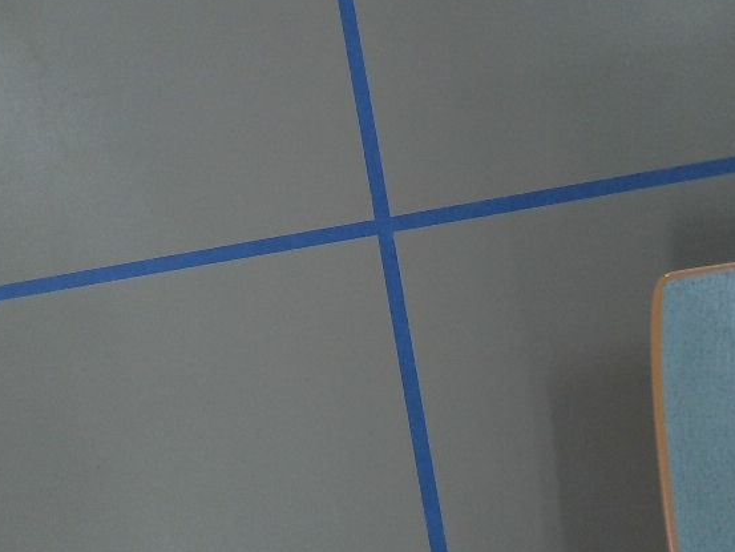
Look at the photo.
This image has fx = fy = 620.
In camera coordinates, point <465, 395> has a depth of 38.7cm.
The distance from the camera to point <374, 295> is 39.5cm.
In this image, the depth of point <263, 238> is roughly 40.2cm.
